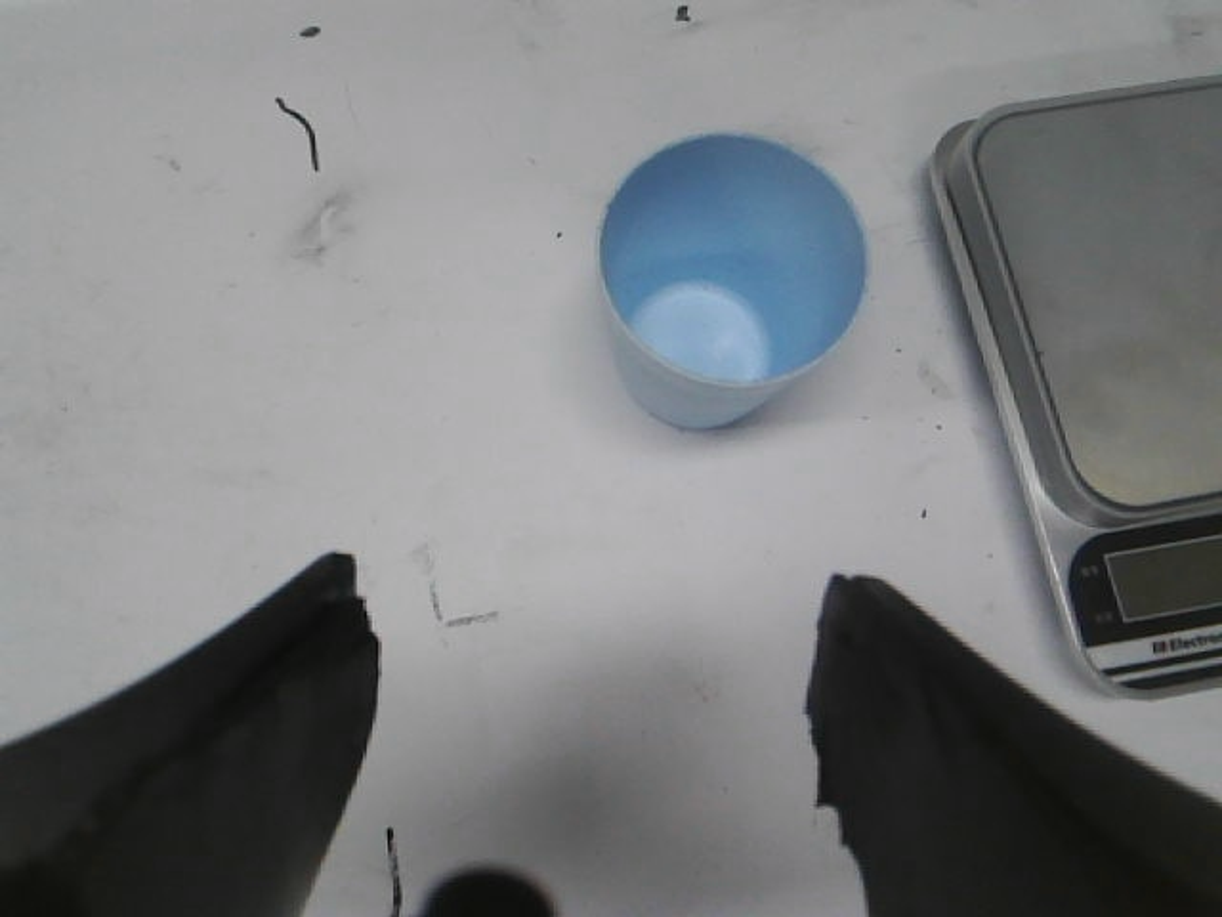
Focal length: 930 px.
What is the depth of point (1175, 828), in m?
0.066
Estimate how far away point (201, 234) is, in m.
0.342
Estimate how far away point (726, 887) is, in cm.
28.7
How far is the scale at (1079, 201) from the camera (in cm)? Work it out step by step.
Actual size ≈ 18.5 cm
Edges: (1076, 96), (1076, 644)
Size in the image = 644 - 96 = 548 px
Depth = focal length · actual size / size in the image = 930 · 18.5 / 548 = 31.4 cm
